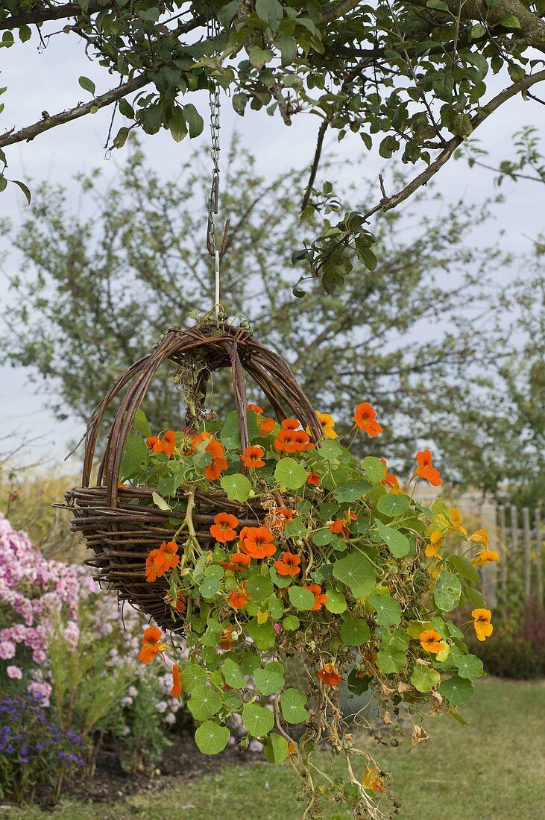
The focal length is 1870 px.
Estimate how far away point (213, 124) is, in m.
2.726
